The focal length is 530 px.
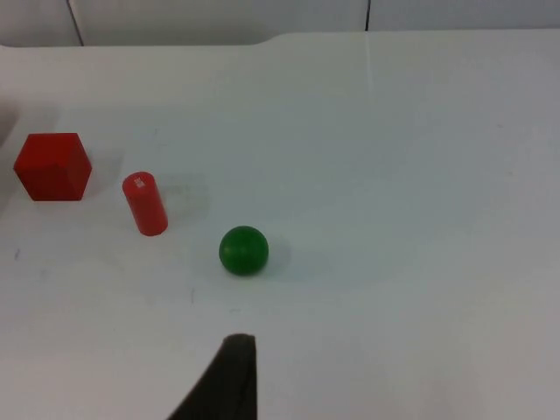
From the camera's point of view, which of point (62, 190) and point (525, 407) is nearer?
point (525, 407)

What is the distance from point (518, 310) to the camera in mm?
445

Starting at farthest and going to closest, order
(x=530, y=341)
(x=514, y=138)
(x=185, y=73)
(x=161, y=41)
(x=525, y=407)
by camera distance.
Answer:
(x=161, y=41) → (x=185, y=73) → (x=514, y=138) → (x=530, y=341) → (x=525, y=407)

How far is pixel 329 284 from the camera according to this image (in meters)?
0.467

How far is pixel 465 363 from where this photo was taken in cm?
41.6

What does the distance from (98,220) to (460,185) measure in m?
0.362

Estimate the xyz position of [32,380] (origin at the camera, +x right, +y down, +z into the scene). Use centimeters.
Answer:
(-19.1, 12.1, 41.8)

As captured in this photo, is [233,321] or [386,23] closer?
[233,321]

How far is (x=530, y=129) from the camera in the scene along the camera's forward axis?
595 mm

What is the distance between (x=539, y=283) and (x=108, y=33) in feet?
2.063

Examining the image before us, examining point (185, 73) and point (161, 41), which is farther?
point (161, 41)

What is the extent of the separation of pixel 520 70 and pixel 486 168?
194 mm

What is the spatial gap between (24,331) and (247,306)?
185mm

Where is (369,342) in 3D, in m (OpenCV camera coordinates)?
(0.073, 0.095, 0.429)

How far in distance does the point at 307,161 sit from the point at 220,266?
161 millimetres

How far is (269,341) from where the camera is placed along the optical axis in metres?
0.433

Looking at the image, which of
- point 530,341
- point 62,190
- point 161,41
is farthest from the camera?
point 161,41

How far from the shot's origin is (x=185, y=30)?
744 mm

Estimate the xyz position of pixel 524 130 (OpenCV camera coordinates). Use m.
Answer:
(0.271, -0.104, 0.593)

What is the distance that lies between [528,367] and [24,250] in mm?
446

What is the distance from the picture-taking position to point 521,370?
410 mm

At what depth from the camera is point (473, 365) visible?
0.414 m

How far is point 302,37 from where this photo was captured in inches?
28.91
